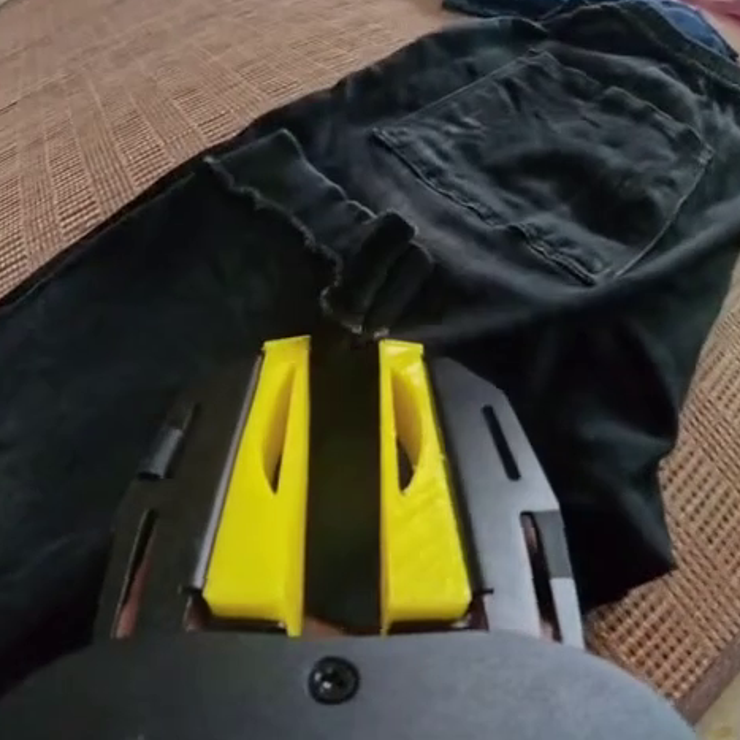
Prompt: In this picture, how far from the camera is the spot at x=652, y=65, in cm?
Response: About 47.4 cm from the camera.

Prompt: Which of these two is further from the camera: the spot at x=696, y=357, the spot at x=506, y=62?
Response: The spot at x=506, y=62 is farther.

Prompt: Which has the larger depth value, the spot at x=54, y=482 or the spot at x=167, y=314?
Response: The spot at x=167, y=314.

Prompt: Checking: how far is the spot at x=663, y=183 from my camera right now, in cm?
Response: The camera is 38.5 cm from the spot at x=663, y=183.

